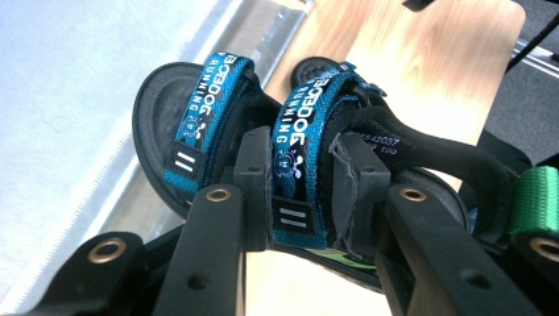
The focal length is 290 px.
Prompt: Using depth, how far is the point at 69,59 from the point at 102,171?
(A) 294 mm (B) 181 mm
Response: B

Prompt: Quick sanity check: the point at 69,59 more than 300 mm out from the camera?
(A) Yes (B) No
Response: A

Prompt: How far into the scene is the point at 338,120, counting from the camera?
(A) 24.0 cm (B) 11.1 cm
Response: B

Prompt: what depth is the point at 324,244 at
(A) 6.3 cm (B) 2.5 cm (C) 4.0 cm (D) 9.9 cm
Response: D

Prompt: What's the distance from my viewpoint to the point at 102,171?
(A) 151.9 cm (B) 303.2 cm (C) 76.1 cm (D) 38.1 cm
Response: D

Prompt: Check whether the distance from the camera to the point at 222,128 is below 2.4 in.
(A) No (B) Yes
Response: A

